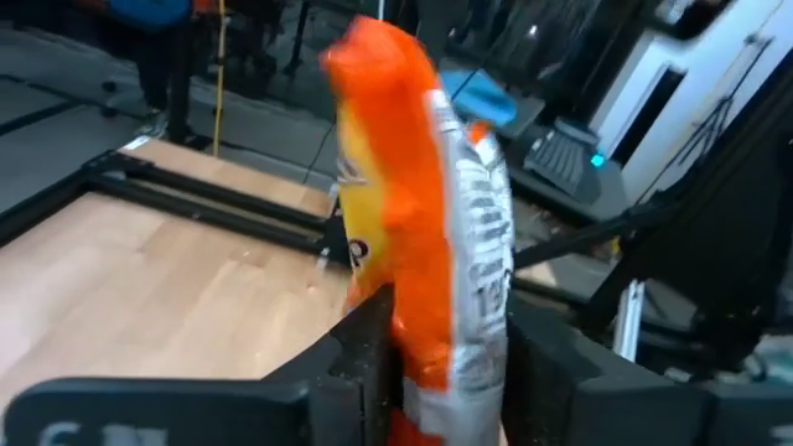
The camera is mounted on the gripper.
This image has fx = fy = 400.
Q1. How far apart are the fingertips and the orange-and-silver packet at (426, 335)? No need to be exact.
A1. 26 mm

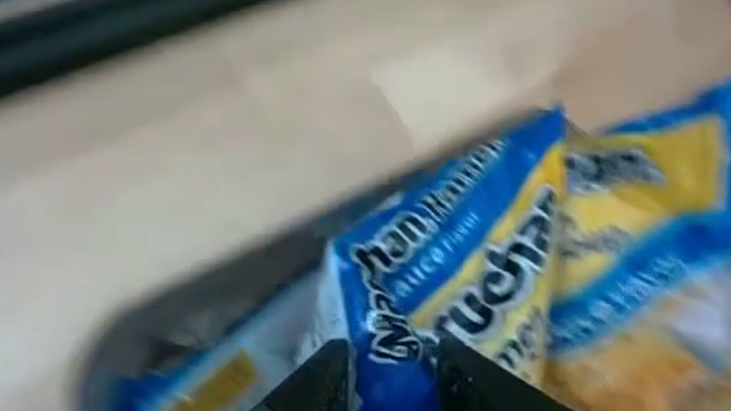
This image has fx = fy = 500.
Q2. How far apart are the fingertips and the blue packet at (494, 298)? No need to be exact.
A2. 35 mm

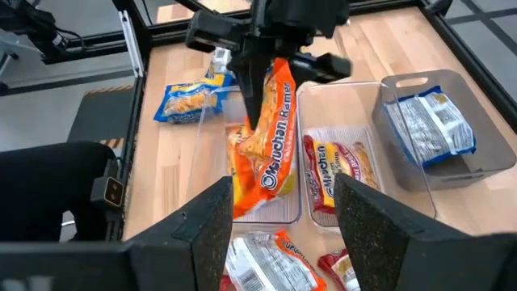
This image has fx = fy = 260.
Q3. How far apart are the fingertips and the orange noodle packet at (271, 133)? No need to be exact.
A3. 128 mm

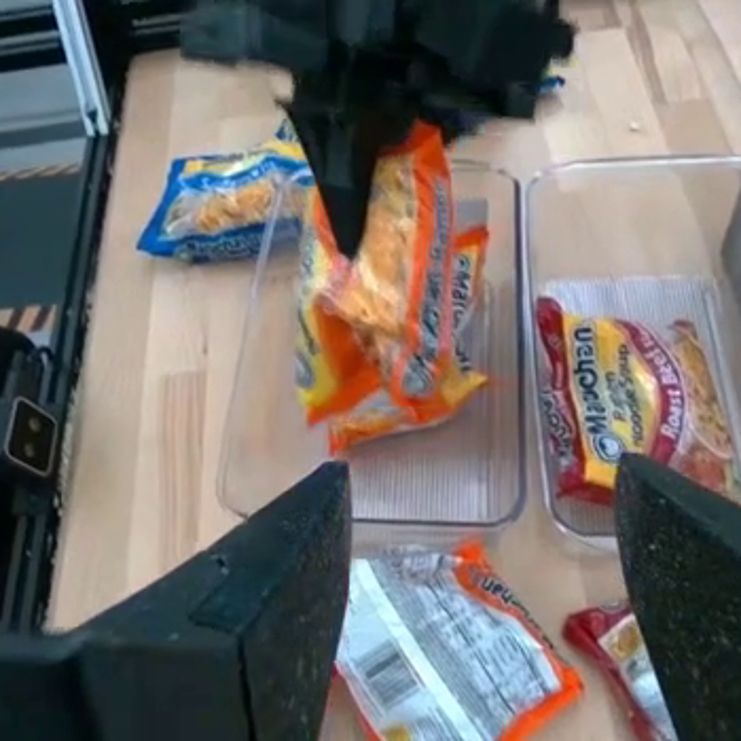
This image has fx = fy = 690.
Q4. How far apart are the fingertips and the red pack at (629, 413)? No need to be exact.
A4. 314 mm

